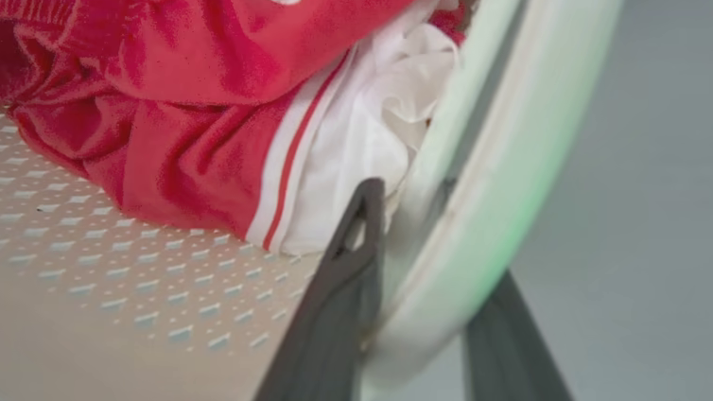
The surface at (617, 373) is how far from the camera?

10.7 inches

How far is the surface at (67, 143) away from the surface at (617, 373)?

12.5 inches

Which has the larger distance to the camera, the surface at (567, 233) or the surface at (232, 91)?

the surface at (567, 233)

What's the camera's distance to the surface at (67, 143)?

8.5 inches

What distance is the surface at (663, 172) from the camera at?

10.1 inches

